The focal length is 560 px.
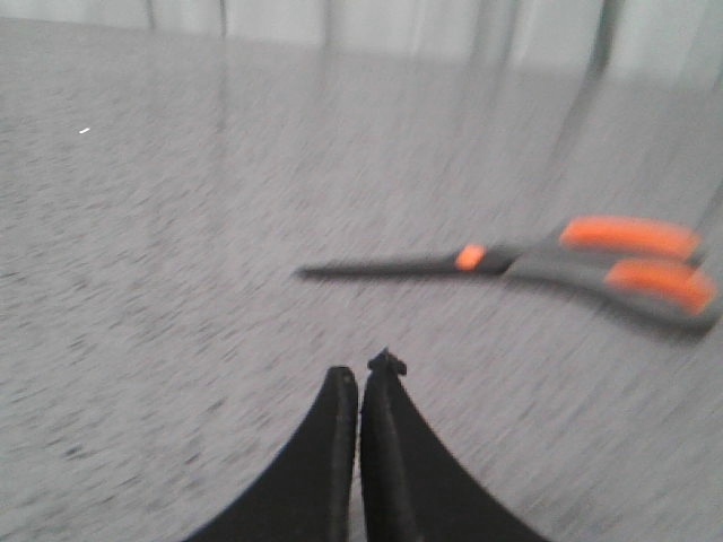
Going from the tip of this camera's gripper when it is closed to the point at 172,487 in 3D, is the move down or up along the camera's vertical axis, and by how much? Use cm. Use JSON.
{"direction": "down", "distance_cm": 3.4}

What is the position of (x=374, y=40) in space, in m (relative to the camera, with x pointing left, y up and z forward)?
(-0.013, 0.229, 0.615)

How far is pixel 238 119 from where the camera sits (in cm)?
40.3

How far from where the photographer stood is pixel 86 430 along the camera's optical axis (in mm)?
168

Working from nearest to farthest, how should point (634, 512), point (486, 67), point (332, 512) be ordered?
point (332, 512) → point (634, 512) → point (486, 67)

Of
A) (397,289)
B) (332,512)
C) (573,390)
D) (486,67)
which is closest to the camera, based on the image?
(332,512)

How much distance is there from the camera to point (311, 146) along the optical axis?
0.376 m

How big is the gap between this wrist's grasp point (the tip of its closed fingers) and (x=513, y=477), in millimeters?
83

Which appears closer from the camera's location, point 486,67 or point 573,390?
point 573,390

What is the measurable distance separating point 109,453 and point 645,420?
179 mm

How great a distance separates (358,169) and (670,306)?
0.188 metres

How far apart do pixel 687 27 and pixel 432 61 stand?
27.6 centimetres

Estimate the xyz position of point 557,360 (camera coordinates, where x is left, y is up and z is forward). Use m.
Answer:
(-0.077, -0.044, 0.222)

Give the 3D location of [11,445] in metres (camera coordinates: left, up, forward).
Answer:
(0.101, -0.057, 0.161)

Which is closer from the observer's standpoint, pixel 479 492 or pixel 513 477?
pixel 479 492

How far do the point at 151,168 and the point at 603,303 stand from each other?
9.86 inches

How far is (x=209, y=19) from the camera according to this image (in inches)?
22.89

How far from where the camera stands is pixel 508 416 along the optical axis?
194mm

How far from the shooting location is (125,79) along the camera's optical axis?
1.462ft

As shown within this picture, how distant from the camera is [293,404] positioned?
187mm

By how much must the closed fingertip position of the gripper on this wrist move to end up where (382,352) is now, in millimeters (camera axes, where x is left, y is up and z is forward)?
(-7, -4, 79)

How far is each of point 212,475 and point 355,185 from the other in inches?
8.03

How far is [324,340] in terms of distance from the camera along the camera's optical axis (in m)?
0.215

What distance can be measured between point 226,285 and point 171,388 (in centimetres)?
6.0

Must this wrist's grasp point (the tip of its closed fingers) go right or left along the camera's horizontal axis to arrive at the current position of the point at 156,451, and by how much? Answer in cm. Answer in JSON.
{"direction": "left", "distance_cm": 6.0}

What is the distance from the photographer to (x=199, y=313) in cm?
21.9

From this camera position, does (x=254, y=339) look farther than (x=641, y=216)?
No
